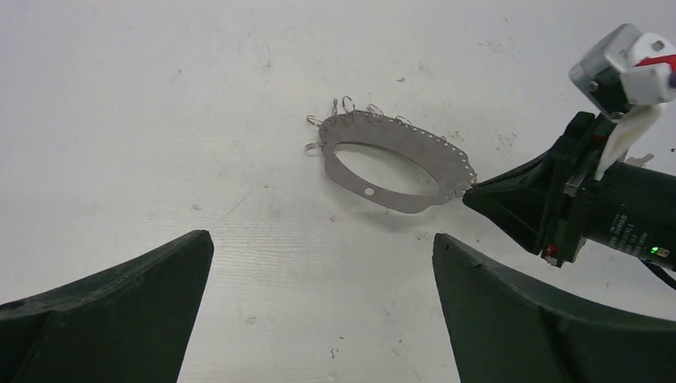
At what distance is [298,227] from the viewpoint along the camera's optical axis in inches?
14.85

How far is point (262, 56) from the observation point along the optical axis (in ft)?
1.404

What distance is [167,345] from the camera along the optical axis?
0.362ft

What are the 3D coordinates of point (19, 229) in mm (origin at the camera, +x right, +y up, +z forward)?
(-284, -33, 322)

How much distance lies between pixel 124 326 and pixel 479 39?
0.544 meters

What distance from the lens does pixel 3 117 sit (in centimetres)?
34.7

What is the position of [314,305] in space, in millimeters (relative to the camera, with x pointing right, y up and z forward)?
(-23, -110, 358)

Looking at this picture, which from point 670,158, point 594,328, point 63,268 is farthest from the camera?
point 670,158

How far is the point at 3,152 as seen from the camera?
338mm

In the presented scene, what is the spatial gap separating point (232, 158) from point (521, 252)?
338 mm

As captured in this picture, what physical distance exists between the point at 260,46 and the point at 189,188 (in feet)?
0.613

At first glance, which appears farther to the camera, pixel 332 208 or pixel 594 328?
pixel 332 208

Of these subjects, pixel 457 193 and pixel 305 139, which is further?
pixel 305 139

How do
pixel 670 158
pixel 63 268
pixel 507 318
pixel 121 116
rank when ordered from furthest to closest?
pixel 670 158 → pixel 121 116 → pixel 63 268 → pixel 507 318

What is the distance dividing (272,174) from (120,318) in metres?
0.306

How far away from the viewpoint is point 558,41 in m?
0.544

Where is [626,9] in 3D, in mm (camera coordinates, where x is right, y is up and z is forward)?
(466, 293, 601)

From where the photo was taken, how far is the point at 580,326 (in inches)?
2.39

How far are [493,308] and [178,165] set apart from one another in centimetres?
34.5

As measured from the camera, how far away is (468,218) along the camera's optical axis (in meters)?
0.422

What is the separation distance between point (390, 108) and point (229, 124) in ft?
0.613

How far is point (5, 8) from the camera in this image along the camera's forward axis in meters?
0.379

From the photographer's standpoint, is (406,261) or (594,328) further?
(406,261)
